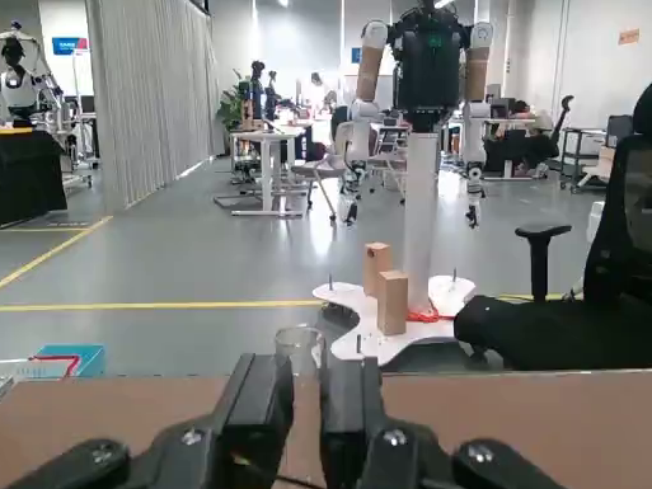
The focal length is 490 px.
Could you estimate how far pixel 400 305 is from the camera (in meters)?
1.95

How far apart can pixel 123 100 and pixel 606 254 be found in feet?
14.71

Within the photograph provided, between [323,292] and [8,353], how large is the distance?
4.613 feet

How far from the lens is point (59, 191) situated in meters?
4.62

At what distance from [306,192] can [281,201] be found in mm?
406

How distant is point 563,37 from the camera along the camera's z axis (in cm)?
642.6

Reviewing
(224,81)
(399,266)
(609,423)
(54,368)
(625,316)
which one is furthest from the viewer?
(224,81)

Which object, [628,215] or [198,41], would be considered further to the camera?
[198,41]

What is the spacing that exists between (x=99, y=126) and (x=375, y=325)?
3502mm

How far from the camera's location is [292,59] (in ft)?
22.17

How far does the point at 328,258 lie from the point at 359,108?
157.8 centimetres

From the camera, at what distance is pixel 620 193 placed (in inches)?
57.93

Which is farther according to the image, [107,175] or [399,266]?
[107,175]

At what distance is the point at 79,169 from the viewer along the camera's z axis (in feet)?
21.34

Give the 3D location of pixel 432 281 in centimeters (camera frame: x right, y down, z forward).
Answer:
(56.7, 19.4, 260.0)

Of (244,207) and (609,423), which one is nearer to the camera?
(609,423)

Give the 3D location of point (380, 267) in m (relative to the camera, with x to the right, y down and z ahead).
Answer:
(0.248, 0.102, 2.222)

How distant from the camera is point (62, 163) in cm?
615.1

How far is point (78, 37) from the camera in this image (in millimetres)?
6541

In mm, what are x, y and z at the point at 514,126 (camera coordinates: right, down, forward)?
(2485, -1563, 6350)

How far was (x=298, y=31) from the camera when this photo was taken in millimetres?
6640

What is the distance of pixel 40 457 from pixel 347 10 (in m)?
7.01

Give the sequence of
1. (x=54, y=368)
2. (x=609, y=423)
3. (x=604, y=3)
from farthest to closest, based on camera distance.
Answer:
(x=604, y=3) → (x=54, y=368) → (x=609, y=423)
